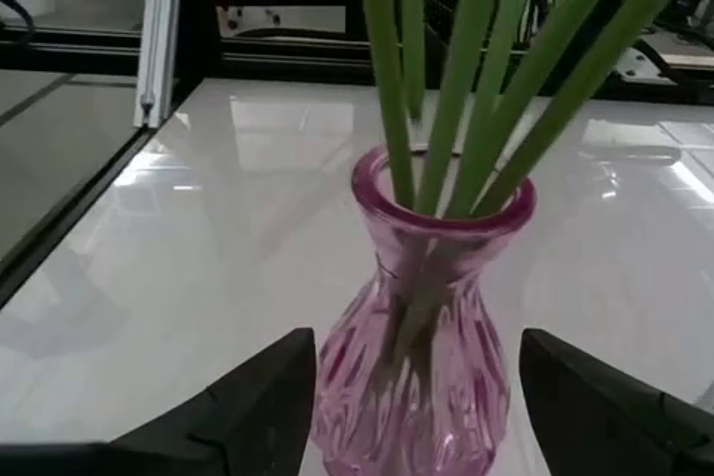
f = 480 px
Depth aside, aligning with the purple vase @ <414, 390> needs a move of 0.1 centimeters left and 1.6 centimeters down.
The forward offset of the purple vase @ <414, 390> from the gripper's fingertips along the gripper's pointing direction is 0.7 centimeters.
